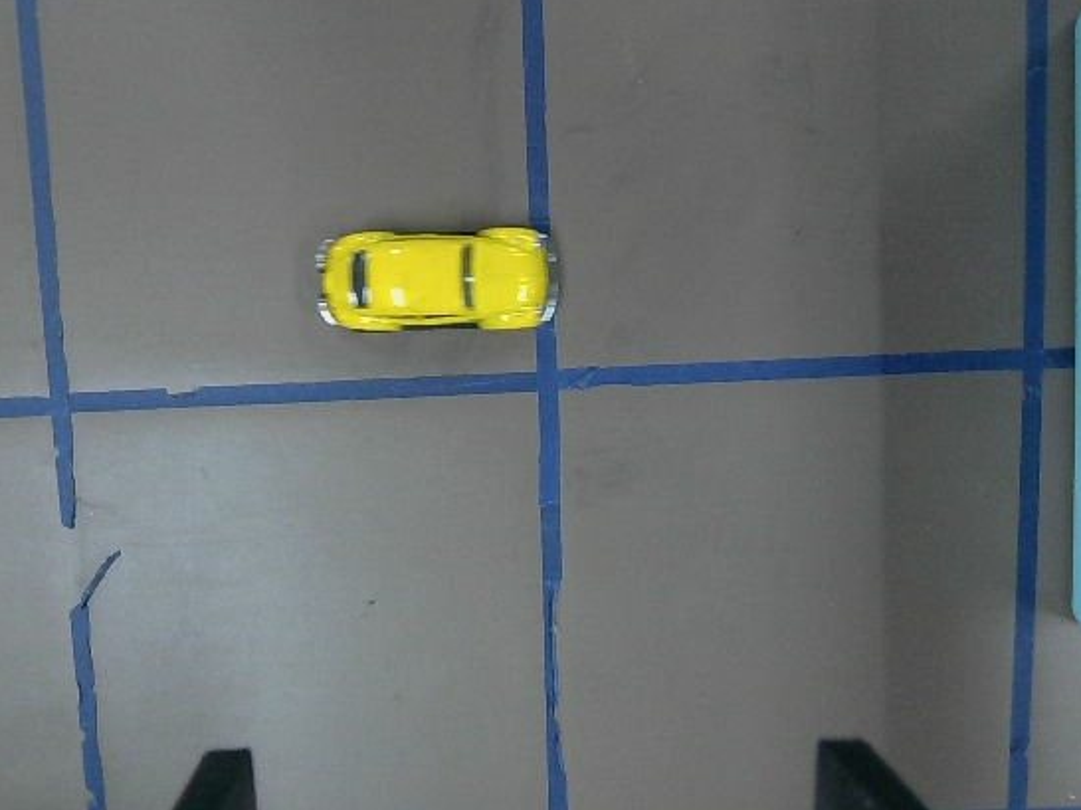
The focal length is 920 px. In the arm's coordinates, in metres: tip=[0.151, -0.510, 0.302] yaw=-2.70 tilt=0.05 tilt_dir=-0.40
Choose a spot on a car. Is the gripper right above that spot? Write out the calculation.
Car: pixel (490, 278)
Spot straight below the gripper: (507, 511)
Error right in the image ≈ -0.007 m
Error up in the image ≈ 0.115 m
Image right, in the arm's axes = (cos(yaw), sin(yaw)) = (cos(-2.70), sin(-2.70)) = (-0.904, -0.427)
Image up, in the arm's axes = (-sin(yaw), cos(yaw)) = (0.427, -0.904)
Move = error right × image right + error up × image up = -0.007 × (-0.904, -0.427) + 0.115 × (0.427, -0.904) = (0.055, -0.101) m
Target = tip + move = (0.151, -0.510) + (0.055, -0.101) = (0.206, -0.611) m
Distance to move = √(0.055² + (-0.101)²) = 0.115 m
Lined up (within 0.02 m)? 0.115 ≥ 0.02, so no
